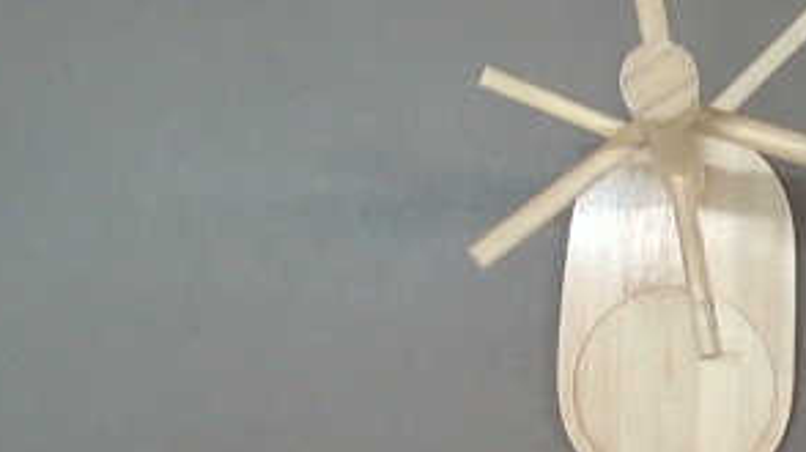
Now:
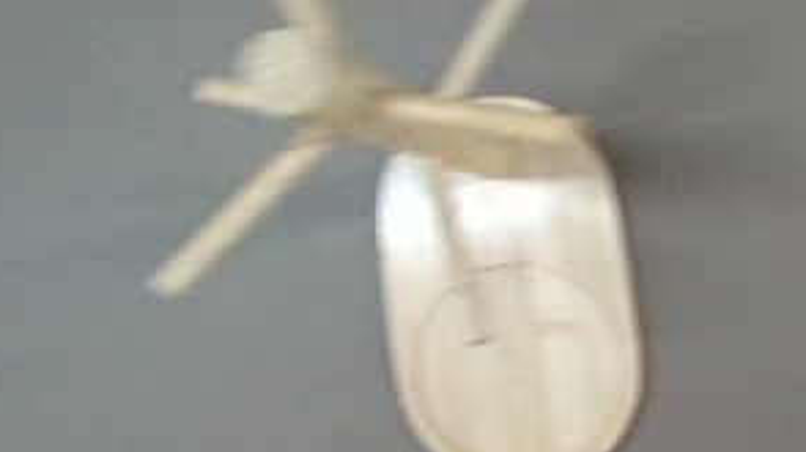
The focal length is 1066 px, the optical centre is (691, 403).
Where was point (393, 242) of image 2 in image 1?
[582, 247]
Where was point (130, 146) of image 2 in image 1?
[341, 114]
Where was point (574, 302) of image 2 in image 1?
[739, 333]
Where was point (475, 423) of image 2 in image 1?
[623, 432]
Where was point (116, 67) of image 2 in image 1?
[344, 38]
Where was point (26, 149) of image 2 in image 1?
[241, 100]
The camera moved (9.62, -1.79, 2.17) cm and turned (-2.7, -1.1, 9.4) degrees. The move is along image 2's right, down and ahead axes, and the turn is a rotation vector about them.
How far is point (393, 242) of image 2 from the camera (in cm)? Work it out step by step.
Match in image 1: (582, 247)
Lens distortion: small
With the camera's turn undone = (582, 247) rotated by (2.7, 1.1, -9.4) degrees = (574, 214)
Disparity in x = 574 - 393 = 181 px
Pixels from centre = 574 - 691 = -117 px
Depth = (focal length · move right - pixels from centre · move ahead) / disparity = (1066 · 9.62 - (-117) · 2.17) / 181 = (10254.92 - (-253.89)) / 181 = 10508.81 / 181 = 58.1 cm
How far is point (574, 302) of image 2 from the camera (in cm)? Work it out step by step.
Match in image 1: (739, 333)
Lens distortion: small
With the camera's turn undone = (739, 333) rotated by (2.7, 1.1, -9.4) degrees = (743, 274)
Disparity in x = 743 - 574 = 169 px
Pixels from centre = 743 - 691 = 52 px
Depth = (focal length · move right - pixels from centre · move ahead) / disparity = (1066 · 9.62 - 52 · 2.17) / 169 = (10254.92 - 112.84) / 169 = 10142.08 / 169 = 60.0 cm
